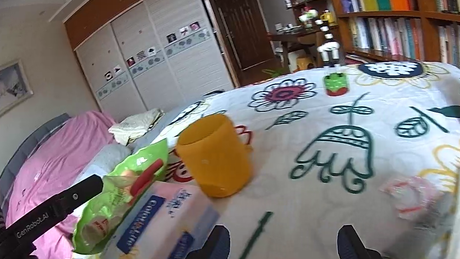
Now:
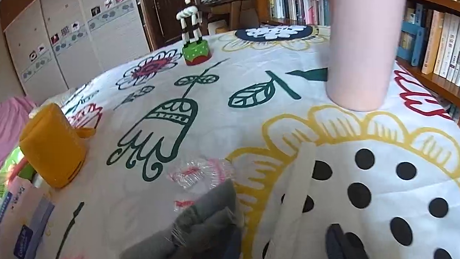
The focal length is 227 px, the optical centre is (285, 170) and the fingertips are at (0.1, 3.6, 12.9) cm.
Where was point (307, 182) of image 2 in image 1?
out of view
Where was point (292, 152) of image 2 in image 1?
[459, 172]
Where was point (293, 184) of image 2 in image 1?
out of view
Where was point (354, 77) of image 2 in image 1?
out of view
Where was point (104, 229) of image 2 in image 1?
[314, 235]
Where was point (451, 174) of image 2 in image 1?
out of view
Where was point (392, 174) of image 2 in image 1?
out of view
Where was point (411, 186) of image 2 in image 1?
out of view
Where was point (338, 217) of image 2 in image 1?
out of view
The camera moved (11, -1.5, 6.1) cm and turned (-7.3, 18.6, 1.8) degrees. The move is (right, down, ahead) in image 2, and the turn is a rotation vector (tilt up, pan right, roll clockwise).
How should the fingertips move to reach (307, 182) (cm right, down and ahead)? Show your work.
In image 1: out of view, so can't triangulate
Depth ≈ 15.4 cm
Right of the camera = (x - centre x) · depth / focal length = (307 - 285) · 15.4 / 227 = 1.5 cm
Down from the camera = (y - centre y) · depth / focal length = (182 - 170) · 15.4 / 227 = 0.8 cm
From the fingertips = (right, down, depth) - fingertips = (1.5, 0.8, 15.4) - (0.1, 3.6, 12.9) = (1.4, -2.8, 2.5) cm
Is that point where the fingertips would close? no
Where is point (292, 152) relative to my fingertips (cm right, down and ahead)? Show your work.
In image 1: (459, 172)
Lens distortion: too large to triangulate
Depth ≈ 17.3 cm
Right of the camera = (x - centre x) · depth / focal length = (292 - 285) · 17.3 / 227 = 0.5 cm
Down from the camera = (y - centre y) · depth / focal length = (152 - 170) · 17.3 / 227 = -1.4 cm
From the fingertips = (right, down, depth) - fingertips = (0.5, -1.4, 17.3) - (0.1, 3.6, 12.9) = (0.4, -5.0, 4.4) cm
Is that point where the fingertips would close? no
